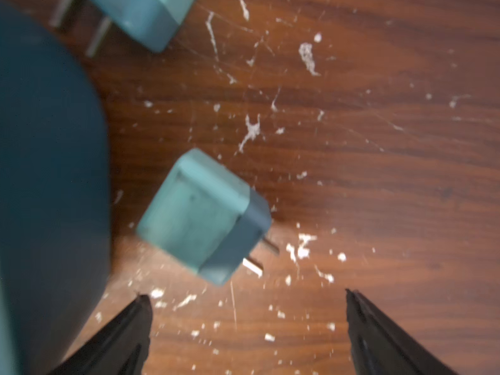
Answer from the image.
how much do we translate the arm in the plane perpendicular to the gripper's axis to target the teal plug at pixel <205, 216>
Use meters. Format: JSON Positive means right and down. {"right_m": -0.018, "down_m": -0.040}
how far till the fingertips are even with the teal plug at pixel <205, 216>
Use meters. Format: JSON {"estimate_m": 0.009}
